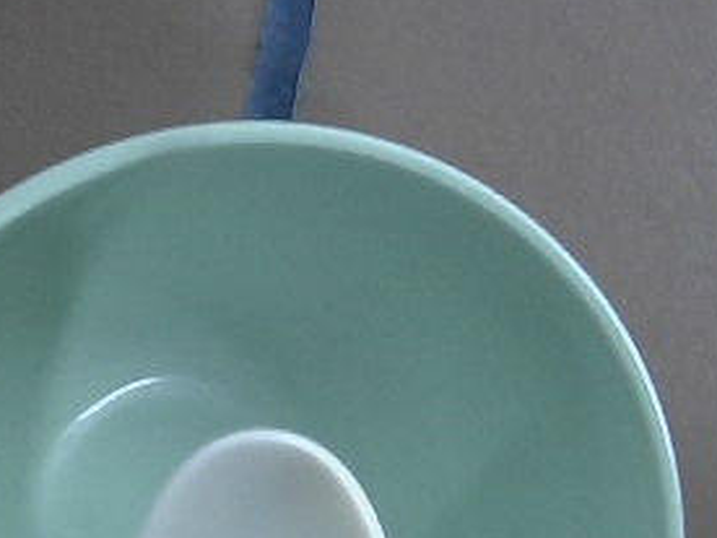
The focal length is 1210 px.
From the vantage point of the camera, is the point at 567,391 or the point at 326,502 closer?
the point at 326,502

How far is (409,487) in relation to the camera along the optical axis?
0.22 meters

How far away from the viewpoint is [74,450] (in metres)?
0.20

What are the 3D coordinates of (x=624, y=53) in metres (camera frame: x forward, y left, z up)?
(0.250, -0.050, 0.041)

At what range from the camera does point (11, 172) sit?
205mm

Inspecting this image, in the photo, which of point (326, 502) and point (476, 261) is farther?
point (476, 261)

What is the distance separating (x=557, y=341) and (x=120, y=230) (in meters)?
0.07

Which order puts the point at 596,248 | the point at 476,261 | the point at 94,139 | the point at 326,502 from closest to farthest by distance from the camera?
the point at 326,502 → the point at 476,261 → the point at 94,139 → the point at 596,248

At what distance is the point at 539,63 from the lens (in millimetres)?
243

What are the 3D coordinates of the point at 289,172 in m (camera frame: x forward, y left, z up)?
(0.175, 0.010, 0.014)

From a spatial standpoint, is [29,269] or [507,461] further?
[507,461]

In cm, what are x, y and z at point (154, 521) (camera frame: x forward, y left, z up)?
(14.9, 2.5, -3.2)

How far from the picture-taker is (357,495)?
15.4cm

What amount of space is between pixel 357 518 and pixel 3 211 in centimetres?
6.0

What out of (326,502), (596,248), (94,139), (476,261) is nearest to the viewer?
(326,502)

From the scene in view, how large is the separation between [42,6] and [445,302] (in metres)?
0.09

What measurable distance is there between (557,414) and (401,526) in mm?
41

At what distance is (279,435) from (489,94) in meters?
0.11

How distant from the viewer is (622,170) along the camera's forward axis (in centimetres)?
25.1

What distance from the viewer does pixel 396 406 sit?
8.42 inches

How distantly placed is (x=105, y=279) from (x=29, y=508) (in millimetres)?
43

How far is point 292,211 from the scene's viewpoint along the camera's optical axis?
0.18 metres

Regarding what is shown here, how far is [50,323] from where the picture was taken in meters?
0.19
